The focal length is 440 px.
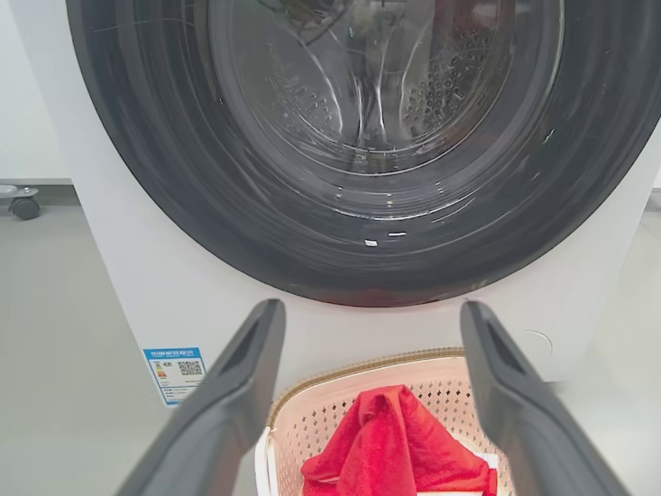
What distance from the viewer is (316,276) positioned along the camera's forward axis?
445mm

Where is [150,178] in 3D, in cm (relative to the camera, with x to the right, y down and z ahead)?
(-15.2, -5.9, 39.6)

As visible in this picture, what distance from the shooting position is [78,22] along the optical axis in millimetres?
340

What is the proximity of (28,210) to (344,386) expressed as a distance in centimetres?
99.2

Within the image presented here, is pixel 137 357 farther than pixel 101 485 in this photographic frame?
Yes

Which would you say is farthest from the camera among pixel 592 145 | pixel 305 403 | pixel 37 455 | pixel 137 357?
pixel 137 357

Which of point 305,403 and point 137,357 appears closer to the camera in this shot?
point 305,403

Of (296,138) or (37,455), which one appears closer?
(296,138)

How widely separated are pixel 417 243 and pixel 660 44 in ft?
0.851

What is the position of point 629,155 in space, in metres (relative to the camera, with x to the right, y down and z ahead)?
(0.266, -0.083, 0.366)

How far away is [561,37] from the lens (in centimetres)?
36.6

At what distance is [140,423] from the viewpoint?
0.610 metres

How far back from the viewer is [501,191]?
41.5cm

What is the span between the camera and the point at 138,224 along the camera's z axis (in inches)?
17.75

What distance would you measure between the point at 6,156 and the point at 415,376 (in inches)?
42.35

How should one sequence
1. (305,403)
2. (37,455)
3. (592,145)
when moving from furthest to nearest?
1. (37,455)
2. (305,403)
3. (592,145)

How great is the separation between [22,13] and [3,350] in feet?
1.933

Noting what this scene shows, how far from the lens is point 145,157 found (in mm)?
387

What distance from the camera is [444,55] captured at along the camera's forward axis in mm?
408

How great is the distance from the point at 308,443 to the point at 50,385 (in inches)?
16.70

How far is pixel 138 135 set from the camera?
1.242 ft

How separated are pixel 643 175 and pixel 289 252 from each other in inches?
14.60

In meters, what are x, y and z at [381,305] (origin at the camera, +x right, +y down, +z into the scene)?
(0.055, 0.063, 0.468)
